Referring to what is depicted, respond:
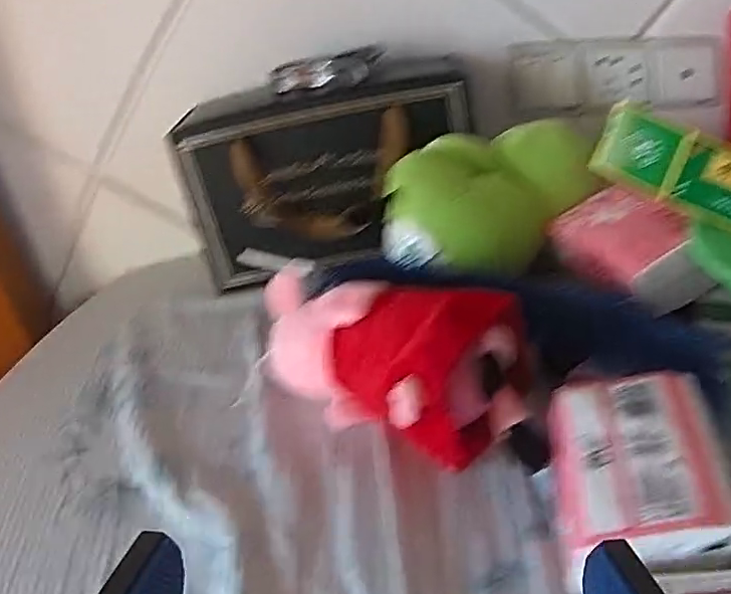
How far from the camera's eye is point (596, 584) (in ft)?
0.330

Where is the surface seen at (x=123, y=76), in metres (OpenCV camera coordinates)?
(-0.270, -0.254, 0.628)

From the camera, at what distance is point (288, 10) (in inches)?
23.55

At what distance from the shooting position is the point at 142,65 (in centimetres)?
62.4

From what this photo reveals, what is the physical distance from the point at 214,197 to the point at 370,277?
0.220 m

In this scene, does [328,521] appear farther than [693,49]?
No

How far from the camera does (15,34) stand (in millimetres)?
590

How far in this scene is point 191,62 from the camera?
0.624 m

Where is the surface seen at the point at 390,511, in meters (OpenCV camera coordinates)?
(0.015, 0.129, 0.359)

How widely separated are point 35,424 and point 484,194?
44.5cm

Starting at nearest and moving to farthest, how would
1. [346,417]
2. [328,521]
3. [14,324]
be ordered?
[328,521], [346,417], [14,324]

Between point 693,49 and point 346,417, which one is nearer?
point 346,417

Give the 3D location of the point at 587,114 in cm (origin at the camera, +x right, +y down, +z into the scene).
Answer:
(24.5, -21.0, 64.1)

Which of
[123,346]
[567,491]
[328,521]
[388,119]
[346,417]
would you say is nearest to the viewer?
[567,491]

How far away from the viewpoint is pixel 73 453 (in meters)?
0.463

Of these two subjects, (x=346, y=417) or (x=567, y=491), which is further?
(x=346, y=417)

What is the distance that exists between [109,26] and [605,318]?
1.903 feet

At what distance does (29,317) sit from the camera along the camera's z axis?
694 mm

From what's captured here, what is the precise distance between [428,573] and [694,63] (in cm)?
61.5

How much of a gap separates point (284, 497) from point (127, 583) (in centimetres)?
30.9

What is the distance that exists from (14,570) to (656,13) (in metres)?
0.802

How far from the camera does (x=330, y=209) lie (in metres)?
0.583

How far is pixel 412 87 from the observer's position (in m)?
0.532
